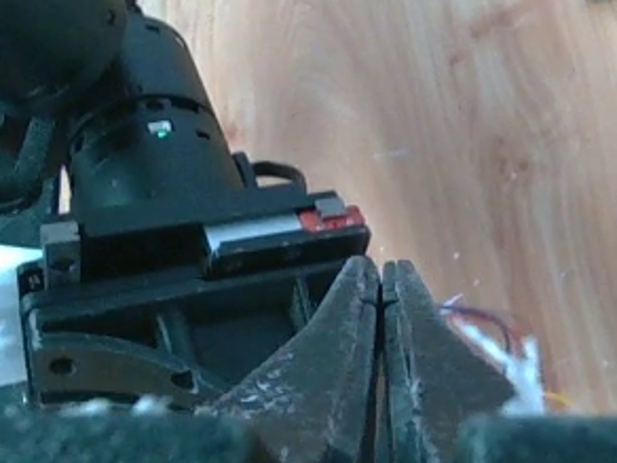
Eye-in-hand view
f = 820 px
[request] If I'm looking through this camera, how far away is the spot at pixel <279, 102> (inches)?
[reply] 19.3 inches.
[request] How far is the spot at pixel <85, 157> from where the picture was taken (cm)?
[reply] 27.1 centimetres.
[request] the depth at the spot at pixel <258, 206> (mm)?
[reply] 243 millimetres.
